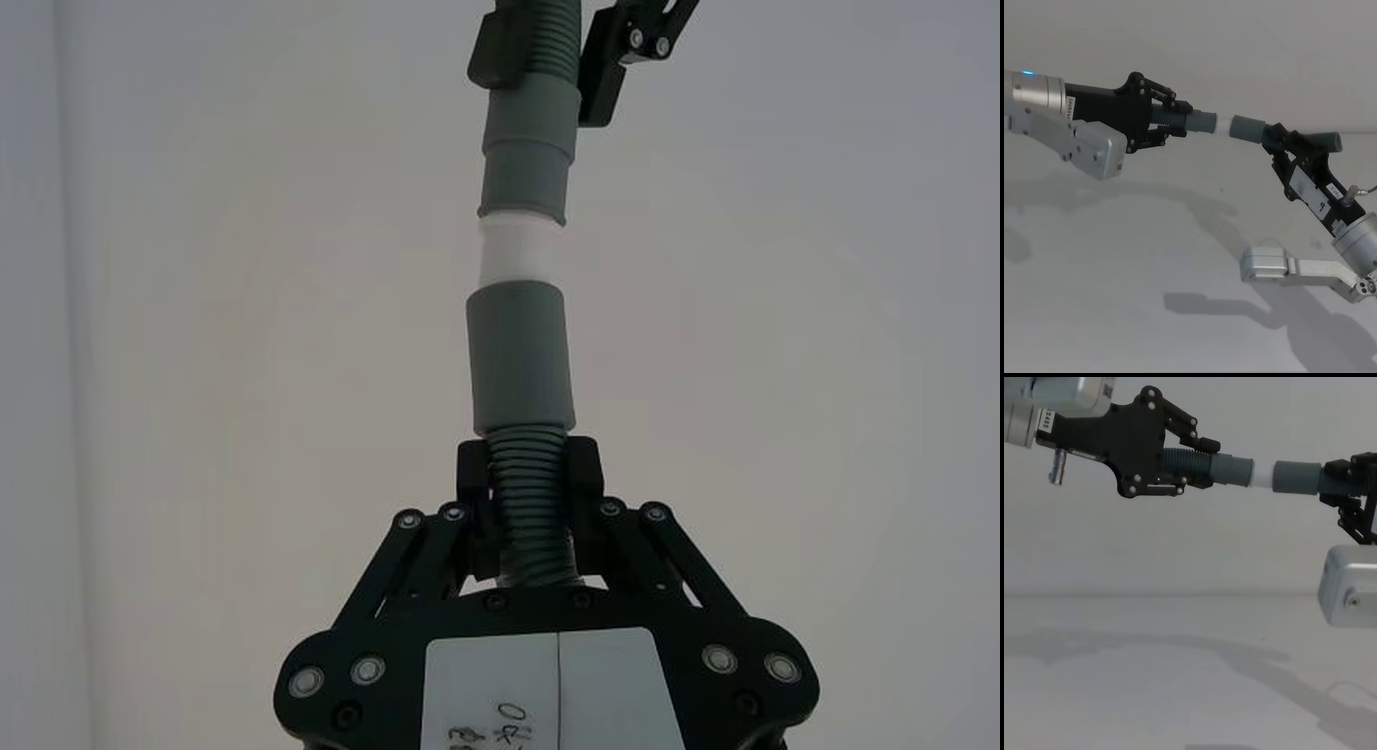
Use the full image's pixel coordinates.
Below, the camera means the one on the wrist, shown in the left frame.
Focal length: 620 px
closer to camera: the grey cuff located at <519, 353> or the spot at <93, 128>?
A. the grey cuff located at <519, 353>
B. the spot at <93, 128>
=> A.
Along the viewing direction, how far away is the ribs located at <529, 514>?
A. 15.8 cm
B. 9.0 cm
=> A.
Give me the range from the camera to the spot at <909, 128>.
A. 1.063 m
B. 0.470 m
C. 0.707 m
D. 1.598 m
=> B.
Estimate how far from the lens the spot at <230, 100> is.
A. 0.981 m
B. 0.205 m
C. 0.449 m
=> C.
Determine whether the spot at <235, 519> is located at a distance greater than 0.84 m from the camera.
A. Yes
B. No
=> B.
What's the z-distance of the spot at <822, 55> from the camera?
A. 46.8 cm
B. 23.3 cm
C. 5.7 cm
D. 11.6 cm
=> A.
